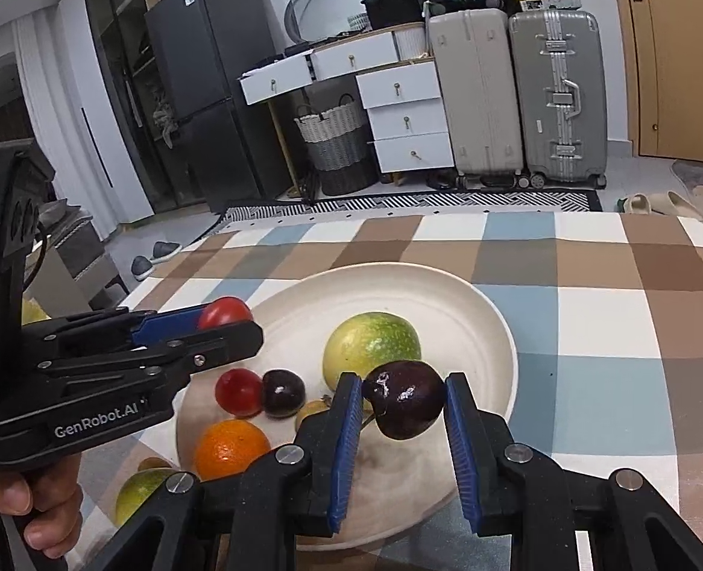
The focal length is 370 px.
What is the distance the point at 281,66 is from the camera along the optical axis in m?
1.62

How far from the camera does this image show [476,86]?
132.6cm

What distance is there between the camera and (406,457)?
0.586ft

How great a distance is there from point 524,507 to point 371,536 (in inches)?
3.72

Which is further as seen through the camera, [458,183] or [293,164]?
[293,164]

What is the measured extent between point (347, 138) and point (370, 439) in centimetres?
185.2

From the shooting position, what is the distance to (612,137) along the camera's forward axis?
1.55 meters

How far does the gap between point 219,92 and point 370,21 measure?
36.88 inches

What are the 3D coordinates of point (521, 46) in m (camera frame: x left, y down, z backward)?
(-0.635, -0.964, -1.124)

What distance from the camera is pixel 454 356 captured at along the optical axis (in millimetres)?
222

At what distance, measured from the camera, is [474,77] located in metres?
1.30

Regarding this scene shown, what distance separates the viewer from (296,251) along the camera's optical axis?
41.7cm

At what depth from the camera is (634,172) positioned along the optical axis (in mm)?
1384

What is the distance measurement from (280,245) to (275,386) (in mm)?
255

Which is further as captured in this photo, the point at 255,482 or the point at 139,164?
the point at 139,164

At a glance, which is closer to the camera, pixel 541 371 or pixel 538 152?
pixel 541 371

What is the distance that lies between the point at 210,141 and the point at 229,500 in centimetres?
238.0

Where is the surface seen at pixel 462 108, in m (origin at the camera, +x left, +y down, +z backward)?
(-0.456, -0.774, -1.418)

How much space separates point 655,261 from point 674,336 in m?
0.09

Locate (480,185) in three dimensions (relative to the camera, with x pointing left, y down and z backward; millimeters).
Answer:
(-594, -473, -1608)

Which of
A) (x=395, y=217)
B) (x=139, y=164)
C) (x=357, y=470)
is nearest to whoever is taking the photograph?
(x=357, y=470)

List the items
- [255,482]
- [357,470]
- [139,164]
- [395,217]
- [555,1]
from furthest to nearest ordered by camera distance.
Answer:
[139,164] → [555,1] → [395,217] → [357,470] → [255,482]

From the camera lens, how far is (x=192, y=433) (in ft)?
0.69
